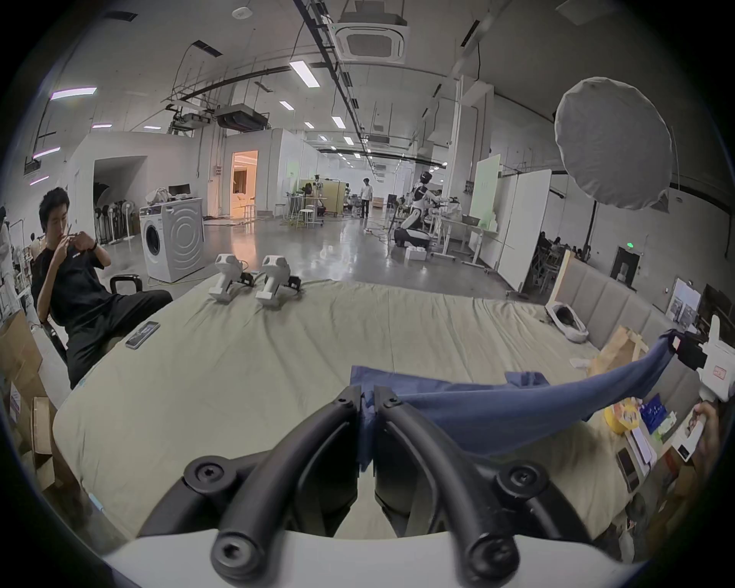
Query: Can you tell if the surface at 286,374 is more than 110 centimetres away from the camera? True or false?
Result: false
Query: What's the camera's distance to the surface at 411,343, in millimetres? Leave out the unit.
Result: 661
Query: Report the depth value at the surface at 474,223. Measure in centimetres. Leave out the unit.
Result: 350.7
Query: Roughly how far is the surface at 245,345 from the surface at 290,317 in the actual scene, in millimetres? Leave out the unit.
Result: 195
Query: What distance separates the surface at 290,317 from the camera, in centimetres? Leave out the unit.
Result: 70.6
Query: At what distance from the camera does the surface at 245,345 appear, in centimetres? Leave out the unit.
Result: 54.3
